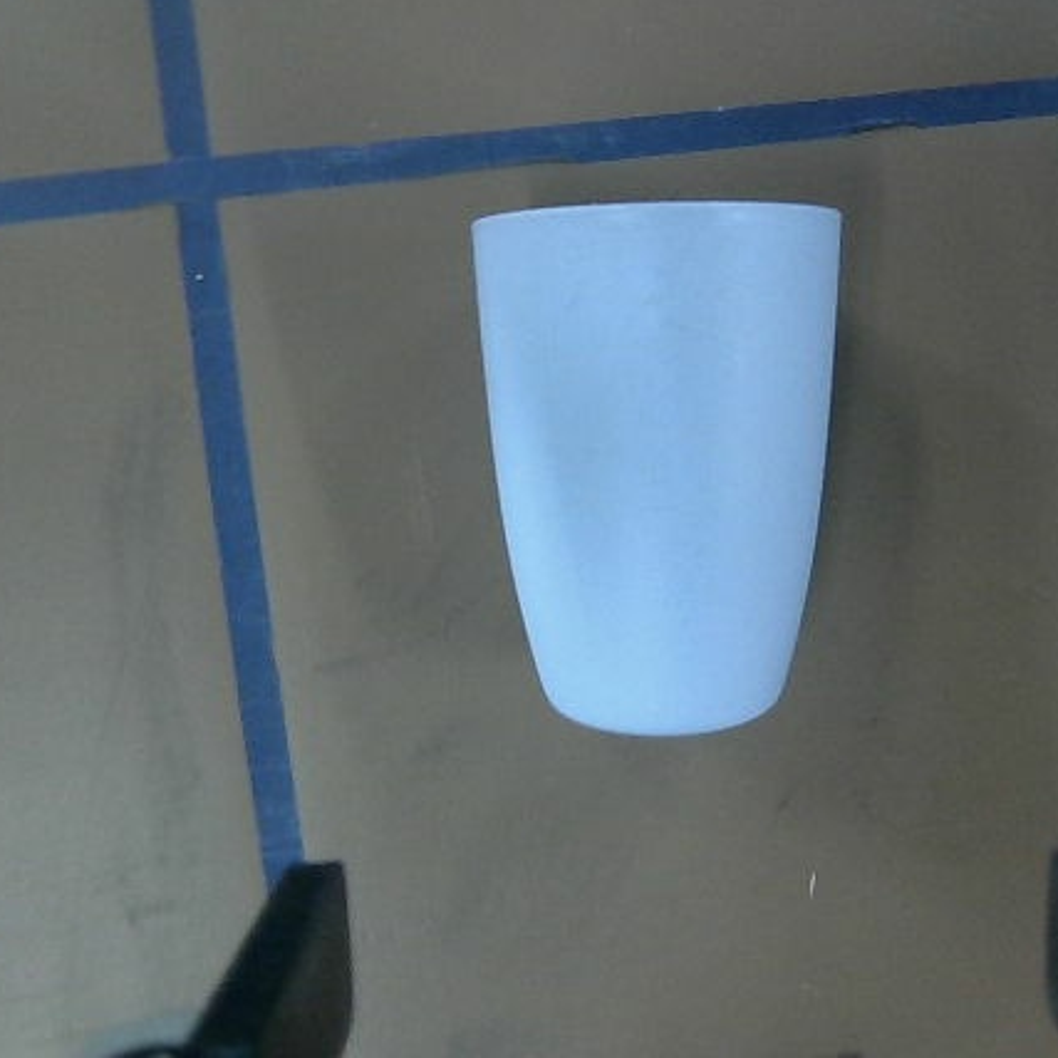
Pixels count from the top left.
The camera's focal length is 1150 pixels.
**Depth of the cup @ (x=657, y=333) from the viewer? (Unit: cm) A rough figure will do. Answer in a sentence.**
The z-distance from the camera to the cup @ (x=657, y=333) is 21 cm.

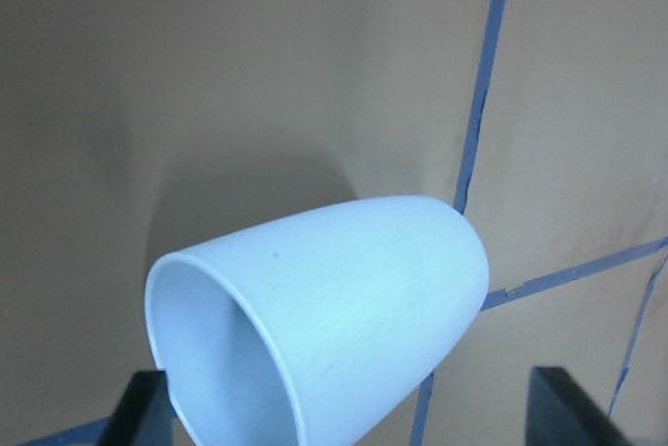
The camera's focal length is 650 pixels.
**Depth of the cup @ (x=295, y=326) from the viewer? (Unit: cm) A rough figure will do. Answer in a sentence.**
The z-distance from the camera to the cup @ (x=295, y=326) is 17 cm.

